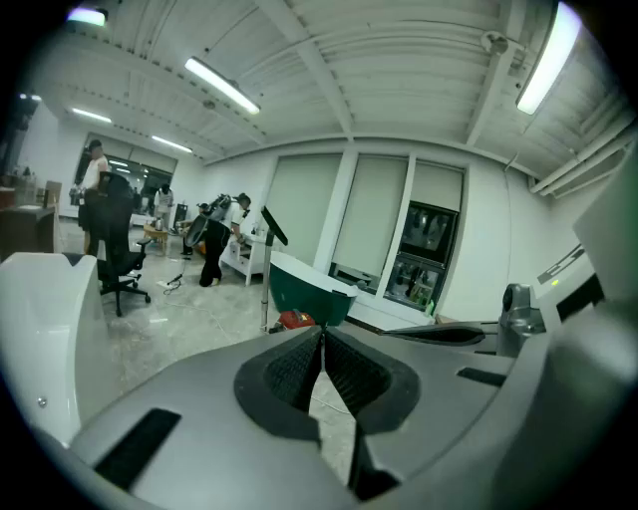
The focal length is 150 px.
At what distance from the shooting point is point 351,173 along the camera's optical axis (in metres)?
2.206

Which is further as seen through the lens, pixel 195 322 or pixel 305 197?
pixel 305 197

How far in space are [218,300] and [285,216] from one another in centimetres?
185.3

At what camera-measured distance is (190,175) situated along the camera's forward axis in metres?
3.816

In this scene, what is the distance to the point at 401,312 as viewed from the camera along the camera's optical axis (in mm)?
1735

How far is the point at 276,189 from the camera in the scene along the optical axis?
296.4 centimetres

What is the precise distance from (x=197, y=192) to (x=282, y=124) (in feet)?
13.509

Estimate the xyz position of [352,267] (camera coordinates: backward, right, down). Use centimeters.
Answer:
(-224.7, 47.2, 23.0)

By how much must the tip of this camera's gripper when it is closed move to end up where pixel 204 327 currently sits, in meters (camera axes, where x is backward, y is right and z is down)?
(-0.986, -1.073, 0.635)

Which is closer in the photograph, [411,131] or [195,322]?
[195,322]

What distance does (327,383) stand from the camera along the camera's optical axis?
92.6cm

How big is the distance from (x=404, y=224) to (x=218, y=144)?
4.978 meters

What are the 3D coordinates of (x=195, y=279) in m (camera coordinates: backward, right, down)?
(-1.854, -1.868, 0.405)

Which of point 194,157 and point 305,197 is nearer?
point 305,197

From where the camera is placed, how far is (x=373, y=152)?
82.97 inches

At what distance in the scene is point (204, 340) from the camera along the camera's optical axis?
3.149 feet

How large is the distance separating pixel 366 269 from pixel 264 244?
166.1cm

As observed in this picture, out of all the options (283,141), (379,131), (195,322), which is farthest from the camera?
(283,141)

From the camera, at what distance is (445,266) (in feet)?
5.678

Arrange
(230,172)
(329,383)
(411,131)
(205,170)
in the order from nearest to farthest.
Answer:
(329,383)
(411,131)
(230,172)
(205,170)

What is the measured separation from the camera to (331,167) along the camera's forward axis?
246.4 centimetres

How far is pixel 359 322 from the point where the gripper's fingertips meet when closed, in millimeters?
2082

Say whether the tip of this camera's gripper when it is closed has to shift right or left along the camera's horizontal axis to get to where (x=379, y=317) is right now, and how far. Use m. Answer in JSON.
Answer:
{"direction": "right", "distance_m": 0.749}

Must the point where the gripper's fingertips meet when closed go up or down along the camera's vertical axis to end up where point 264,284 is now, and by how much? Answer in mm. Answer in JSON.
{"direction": "down", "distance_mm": 125}

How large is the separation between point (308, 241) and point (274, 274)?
3.397 feet

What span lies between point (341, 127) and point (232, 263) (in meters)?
2.946

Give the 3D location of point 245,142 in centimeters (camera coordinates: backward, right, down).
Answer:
(-307.8, -190.2, -276.6)
